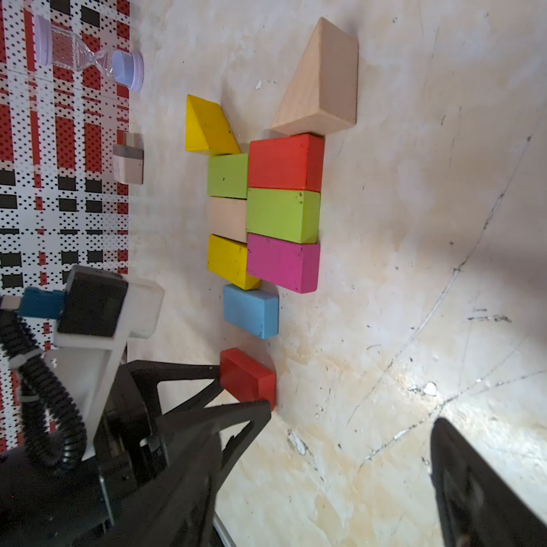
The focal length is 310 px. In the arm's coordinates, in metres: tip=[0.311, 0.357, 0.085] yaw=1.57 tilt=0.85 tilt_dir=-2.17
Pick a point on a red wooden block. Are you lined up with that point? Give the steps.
Red wooden block: pixel (285, 160)
Where the gripper would land if it went straight down: (428, 377)
Offset right in the image ≈ -0.084 m
Offset up in the image ≈ 0.111 m
Image right, in the arm's axes = (cos(yaw), sin(yaw)) = (cos(1.57), sin(1.57)) = (0.001, 1.000)
Image up, in the arm's axes = (-sin(yaw), cos(yaw)) = (-1.000, 0.001)
Move = offset right × image right + offset up × image up = -0.084 × (0.001, 1.000) + 0.111 × (-1.000, 0.001) = (-0.111, -0.084) m
Goal = tip + move = (0.311, 0.357) + (-0.111, -0.084) = (0.200, 0.273) m
Distance to move = √((-0.111)² + (-0.084)²) = 0.139 m
Lined up (within 0.02 m)? 0.139 ≥ 0.02, so no
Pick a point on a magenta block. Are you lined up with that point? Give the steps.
Magenta block: pixel (285, 263)
Where the gripper would land if it went straight down: (428, 377)
Offset right in the image ≈ -0.088 m
Offset up in the image ≈ 0.052 m
Image right, in the arm's axes = (cos(yaw), sin(yaw)) = (cos(1.57), sin(1.57)) = (0.001, 1.000)
Image up, in the arm's axes = (-sin(yaw), cos(yaw)) = (-1.000, 0.001)
Move = offset right × image right + offset up × image up = -0.088 × (0.001, 1.000) + 0.052 × (-1.000, 0.001) = (-0.052, -0.088) m
Goal = tip + move = (0.311, 0.357) + (-0.052, -0.088) = (0.259, 0.269) m
Distance to move = √((-0.052)² + (-0.088)²) = 0.102 m
Lined up (within 0.02 m)? 0.102 ≥ 0.02, so no
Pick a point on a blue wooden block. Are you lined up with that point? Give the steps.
Blue wooden block: pixel (251, 308)
Where the gripper would land if it went straight down: (428, 377)
Offset right in the image ≈ -0.130 m
Offset up in the image ≈ 0.020 m
Image right, in the arm's axes = (cos(yaw), sin(yaw)) = (cos(1.57), sin(1.57)) = (0.001, 1.000)
Image up, in the arm's axes = (-sin(yaw), cos(yaw)) = (-1.000, 0.001)
Move = offset right × image right + offset up × image up = -0.130 × (0.001, 1.000) + 0.020 × (-1.000, 0.001) = (-0.020, -0.130) m
Goal = tip + move = (0.311, 0.357) + (-0.020, -0.130) = (0.291, 0.227) m
Distance to move = √((-0.020)² + (-0.130)²) = 0.132 m
Lined up (within 0.02 m)? 0.132 ≥ 0.02, so no
